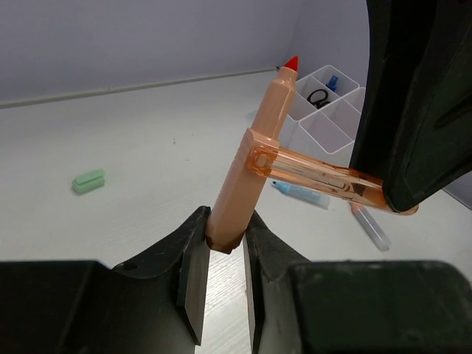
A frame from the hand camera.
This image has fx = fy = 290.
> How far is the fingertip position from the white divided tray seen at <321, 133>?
0.443 metres
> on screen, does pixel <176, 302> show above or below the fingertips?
below
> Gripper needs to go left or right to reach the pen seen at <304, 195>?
right
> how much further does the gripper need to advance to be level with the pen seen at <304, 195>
0.211 metres
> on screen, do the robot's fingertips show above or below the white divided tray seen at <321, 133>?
below
